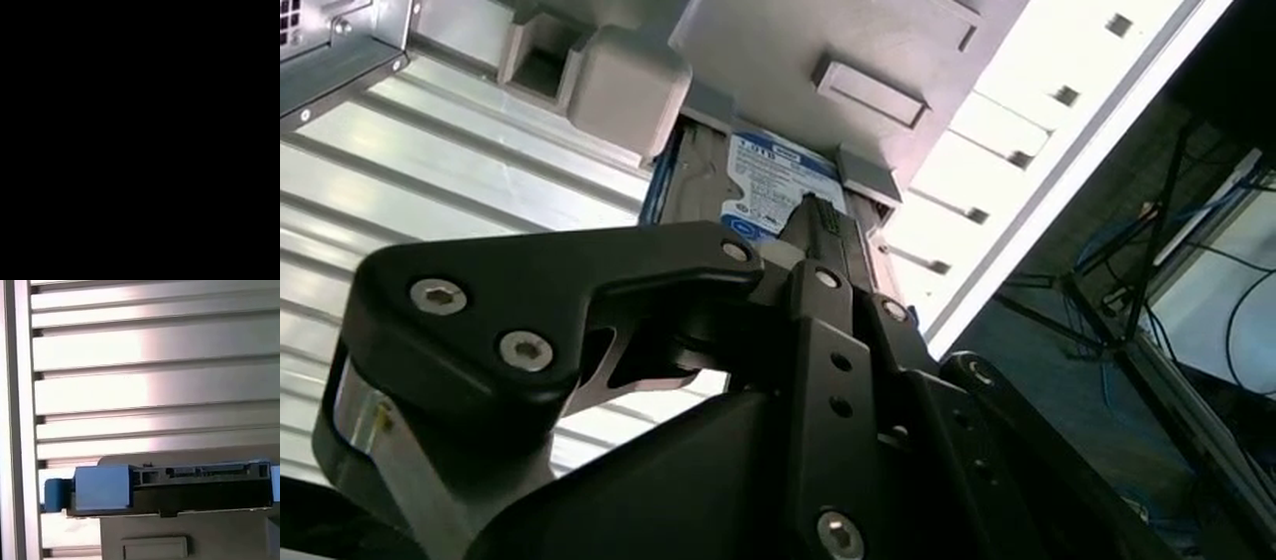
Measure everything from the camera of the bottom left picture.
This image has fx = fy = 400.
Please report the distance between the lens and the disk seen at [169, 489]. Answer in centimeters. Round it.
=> 19
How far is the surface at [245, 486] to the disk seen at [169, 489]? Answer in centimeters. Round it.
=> 4
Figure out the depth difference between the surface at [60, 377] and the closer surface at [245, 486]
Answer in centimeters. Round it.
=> 19
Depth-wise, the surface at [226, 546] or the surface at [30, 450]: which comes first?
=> surface at [226, 546]
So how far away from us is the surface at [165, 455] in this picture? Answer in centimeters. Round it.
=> 34
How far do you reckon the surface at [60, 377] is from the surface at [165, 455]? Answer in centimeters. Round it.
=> 12
